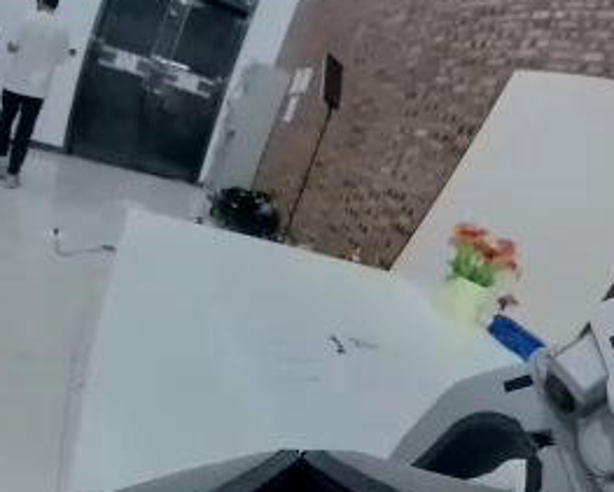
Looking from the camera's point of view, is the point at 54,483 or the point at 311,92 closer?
the point at 54,483

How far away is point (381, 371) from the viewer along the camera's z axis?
35.5 cm

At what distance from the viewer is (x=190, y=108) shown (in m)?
4.79

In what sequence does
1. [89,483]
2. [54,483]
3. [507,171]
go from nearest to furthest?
[89,483]
[54,483]
[507,171]

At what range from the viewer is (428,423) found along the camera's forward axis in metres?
0.17

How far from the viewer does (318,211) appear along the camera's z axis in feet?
9.98

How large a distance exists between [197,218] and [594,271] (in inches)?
133.16

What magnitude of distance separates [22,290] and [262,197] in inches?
102.15

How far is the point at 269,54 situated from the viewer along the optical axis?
4.91 metres

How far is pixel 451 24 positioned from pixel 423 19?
0.33 meters

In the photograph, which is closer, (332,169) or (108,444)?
(108,444)

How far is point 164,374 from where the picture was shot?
0.23 metres

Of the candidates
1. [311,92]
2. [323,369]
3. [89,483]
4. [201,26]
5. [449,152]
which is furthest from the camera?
[201,26]

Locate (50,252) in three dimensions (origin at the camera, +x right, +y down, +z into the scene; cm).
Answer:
(-152.9, 1.7, 182.3)

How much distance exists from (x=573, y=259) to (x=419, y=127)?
4.591 feet

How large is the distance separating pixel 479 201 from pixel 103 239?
2.34 m

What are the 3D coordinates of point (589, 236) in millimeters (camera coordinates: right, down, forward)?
(985, -50, 1055)

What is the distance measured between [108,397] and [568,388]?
250mm

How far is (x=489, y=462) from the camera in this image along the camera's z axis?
0.17 metres

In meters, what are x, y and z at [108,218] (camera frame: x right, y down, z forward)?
(-1.634, -0.254, 2.685)

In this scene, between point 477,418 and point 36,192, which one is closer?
point 477,418

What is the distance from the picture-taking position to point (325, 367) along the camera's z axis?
32.4 centimetres

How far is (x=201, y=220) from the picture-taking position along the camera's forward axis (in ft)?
11.72
